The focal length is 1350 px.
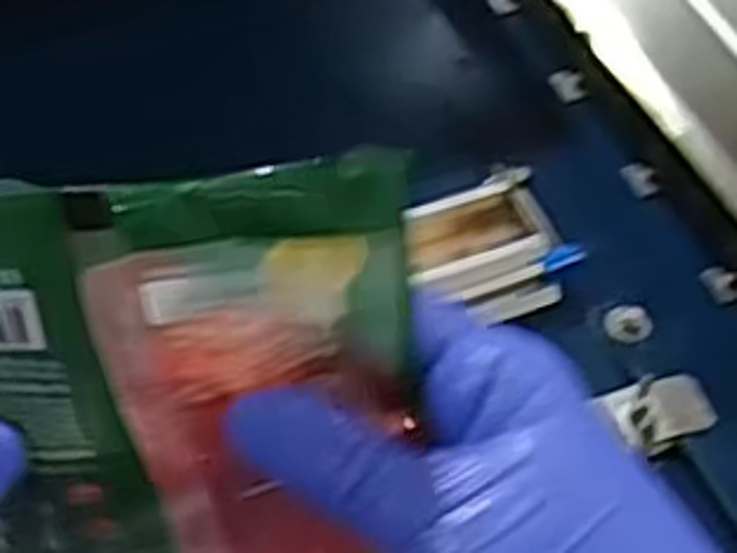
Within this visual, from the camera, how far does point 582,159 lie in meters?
0.63

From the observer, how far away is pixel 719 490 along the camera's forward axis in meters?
0.53

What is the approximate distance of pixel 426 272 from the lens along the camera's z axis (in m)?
0.56

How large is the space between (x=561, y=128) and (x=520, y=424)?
395 millimetres

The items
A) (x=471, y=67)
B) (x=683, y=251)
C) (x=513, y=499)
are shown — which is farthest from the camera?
(x=471, y=67)

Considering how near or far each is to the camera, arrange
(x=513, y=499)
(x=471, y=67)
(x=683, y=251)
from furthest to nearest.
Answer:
(x=471, y=67) → (x=683, y=251) → (x=513, y=499)

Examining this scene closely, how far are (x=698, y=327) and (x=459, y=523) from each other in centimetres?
33.0

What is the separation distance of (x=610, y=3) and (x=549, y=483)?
0.43 metres

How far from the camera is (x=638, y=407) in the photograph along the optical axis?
543 mm

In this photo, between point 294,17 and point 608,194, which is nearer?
point 608,194

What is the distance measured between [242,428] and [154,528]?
0.03m

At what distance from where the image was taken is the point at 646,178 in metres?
0.63

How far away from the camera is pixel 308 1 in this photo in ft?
2.38

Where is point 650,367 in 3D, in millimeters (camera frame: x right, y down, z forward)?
(116, 38, 564)

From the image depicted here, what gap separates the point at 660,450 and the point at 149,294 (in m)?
0.33

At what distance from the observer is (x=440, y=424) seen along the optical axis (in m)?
0.29

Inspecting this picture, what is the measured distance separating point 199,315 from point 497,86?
0.43 meters

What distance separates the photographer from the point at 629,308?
0.58 m

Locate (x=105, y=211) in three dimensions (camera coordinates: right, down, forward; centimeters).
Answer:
(-4.9, -1.2, 24.7)

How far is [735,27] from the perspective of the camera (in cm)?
67.1

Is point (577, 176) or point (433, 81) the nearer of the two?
point (577, 176)

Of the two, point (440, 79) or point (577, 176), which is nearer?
point (577, 176)

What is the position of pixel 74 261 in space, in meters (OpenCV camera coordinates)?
(-0.056, -0.003, 0.254)
